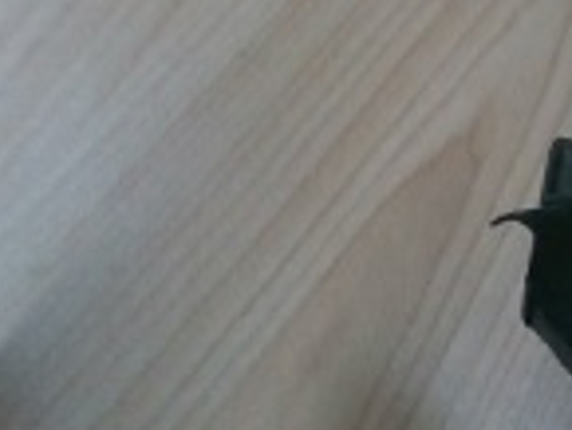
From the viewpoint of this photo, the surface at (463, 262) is 13.2 centimeters away.
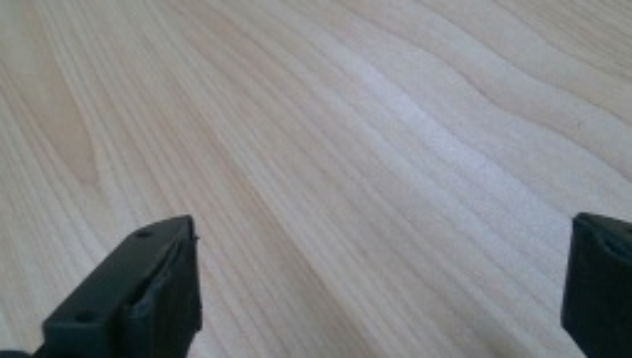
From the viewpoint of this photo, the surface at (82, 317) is 6.5 centimeters away.
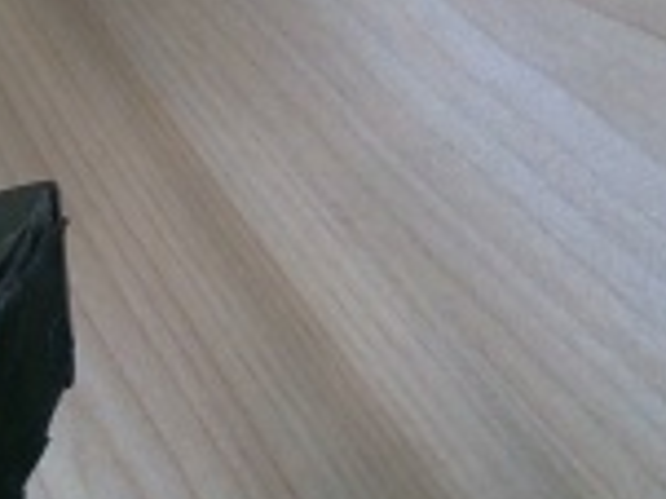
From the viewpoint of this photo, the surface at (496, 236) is 15.3 centimeters away.
